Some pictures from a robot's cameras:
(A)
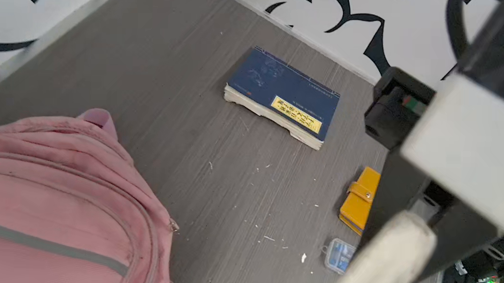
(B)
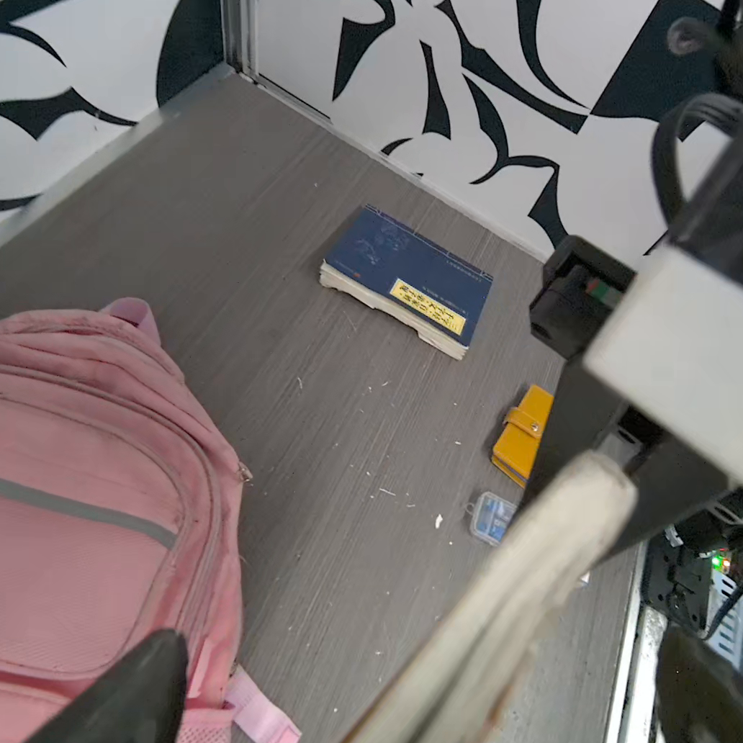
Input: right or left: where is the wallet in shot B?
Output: right
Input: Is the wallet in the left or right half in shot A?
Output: right
